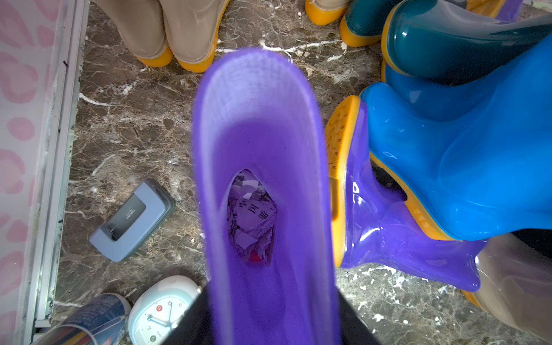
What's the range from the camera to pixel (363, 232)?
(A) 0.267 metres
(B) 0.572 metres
A

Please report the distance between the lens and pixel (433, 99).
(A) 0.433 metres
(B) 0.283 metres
B

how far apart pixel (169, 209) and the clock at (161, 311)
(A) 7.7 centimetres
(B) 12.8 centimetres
B

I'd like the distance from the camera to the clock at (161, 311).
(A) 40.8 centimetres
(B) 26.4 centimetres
B

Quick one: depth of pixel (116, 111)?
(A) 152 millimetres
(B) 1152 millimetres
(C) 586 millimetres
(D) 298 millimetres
D

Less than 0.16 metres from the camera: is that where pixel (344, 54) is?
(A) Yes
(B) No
B

